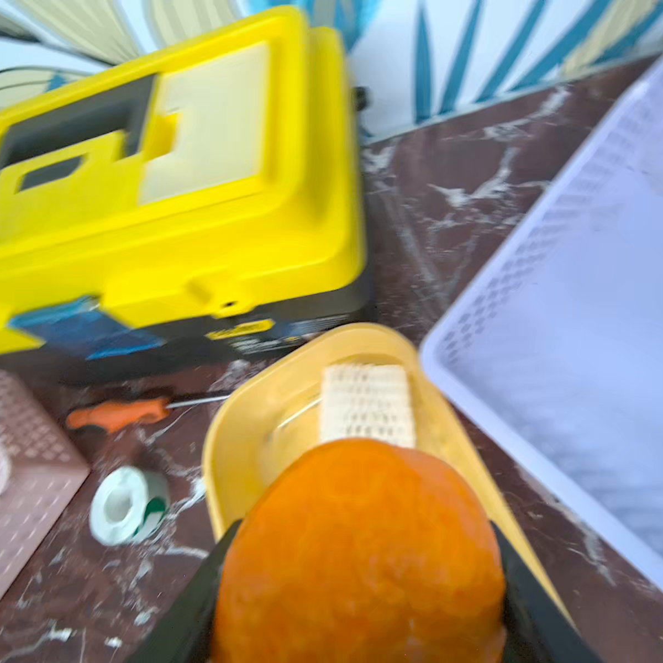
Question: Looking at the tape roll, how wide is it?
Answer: 2.3 in.

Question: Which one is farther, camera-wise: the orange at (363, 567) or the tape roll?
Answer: The tape roll.

